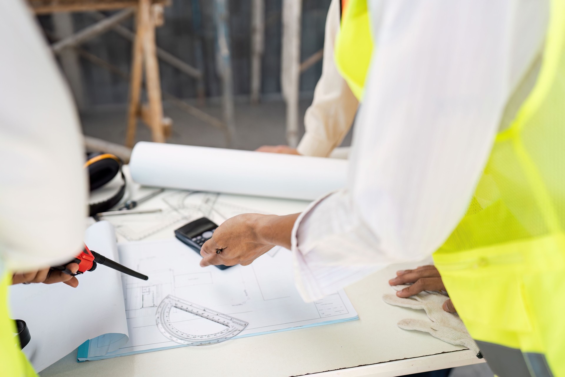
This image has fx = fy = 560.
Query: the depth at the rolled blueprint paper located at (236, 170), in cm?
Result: 127.5 centimeters
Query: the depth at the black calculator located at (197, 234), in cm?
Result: 109.6 centimeters
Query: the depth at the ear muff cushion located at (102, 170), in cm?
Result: 127.7 centimeters
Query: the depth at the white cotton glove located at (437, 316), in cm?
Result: 91.7 centimeters
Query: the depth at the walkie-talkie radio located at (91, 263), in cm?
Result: 86.8 centimeters
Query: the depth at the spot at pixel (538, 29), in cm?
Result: 62.7 centimeters
